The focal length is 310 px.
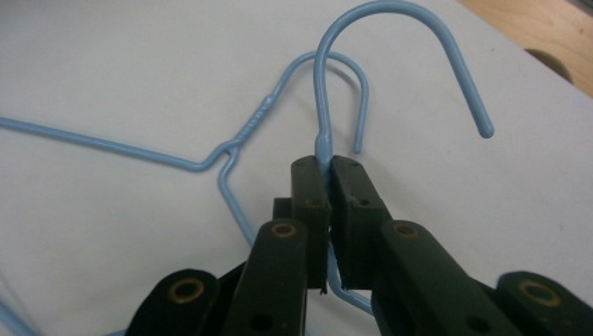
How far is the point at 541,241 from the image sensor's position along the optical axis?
15.8cm

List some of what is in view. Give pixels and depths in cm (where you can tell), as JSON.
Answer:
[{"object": "white sheet", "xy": [105, 63], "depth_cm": 17.3}, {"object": "blue wire hanger", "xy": [393, 6]}]

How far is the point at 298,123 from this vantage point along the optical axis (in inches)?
6.67

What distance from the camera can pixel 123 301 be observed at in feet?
0.443

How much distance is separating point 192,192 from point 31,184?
3.09 inches

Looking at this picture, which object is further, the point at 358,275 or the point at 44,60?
the point at 44,60

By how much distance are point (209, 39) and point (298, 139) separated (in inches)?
3.30

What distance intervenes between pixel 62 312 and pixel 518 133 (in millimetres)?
252

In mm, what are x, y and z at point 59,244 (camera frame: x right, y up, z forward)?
(-111, -36, 141)

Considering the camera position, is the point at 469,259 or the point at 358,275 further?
the point at 469,259

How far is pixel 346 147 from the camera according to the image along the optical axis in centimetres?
16.7

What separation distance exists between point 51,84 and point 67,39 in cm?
3.1

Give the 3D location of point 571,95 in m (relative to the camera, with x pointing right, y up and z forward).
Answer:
(0.173, 0.045, 0.189)

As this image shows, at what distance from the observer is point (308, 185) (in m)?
0.087

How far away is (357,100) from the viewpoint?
0.177m

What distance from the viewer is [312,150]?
16.5 cm

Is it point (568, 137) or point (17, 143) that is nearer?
point (17, 143)

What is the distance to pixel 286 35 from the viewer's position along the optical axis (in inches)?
7.41
